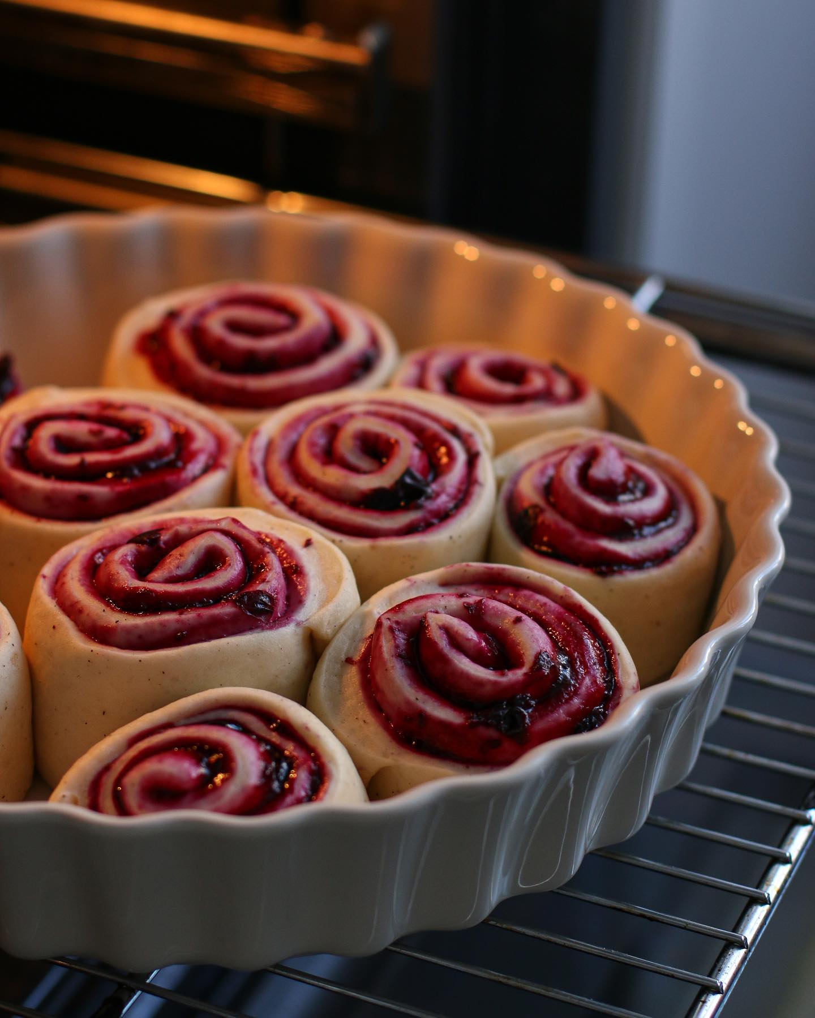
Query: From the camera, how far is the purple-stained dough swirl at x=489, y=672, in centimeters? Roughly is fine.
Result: About 39 cm.
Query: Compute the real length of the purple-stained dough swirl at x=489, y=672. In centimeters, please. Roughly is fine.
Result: Around 5 cm, longest side.
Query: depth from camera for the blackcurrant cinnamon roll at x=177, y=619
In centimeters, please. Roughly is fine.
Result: The depth is 40 cm.
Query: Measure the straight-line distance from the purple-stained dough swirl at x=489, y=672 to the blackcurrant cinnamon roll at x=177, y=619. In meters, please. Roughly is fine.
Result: 0.07 m
